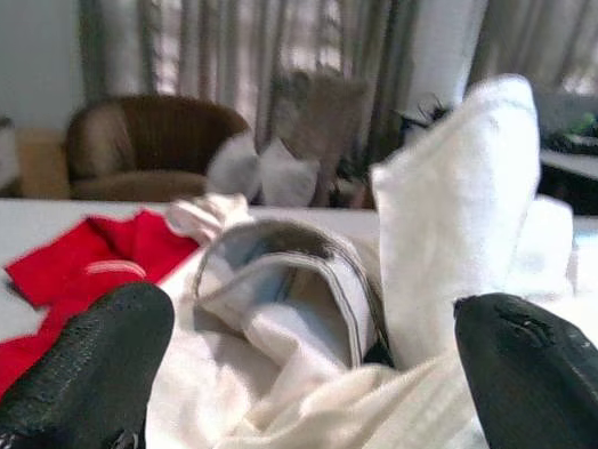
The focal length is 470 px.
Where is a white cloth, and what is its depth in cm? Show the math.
Position in the image: (454, 193)
Edge pixels: (380, 229), (524, 216)
Span in the image = √((524 − 380)² + (229 − 216)²) = 145 px
Real span ≈ 5.8 cm
Distance from the camera = focal length × real span ÷ span in the image = 470 × 5.8 ÷ 145 = 18.8 cm
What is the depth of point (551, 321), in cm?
7.8
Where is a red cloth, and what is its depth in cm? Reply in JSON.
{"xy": [89, 248], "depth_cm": 42.0}
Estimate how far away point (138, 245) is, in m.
0.381
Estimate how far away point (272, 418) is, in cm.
17.0
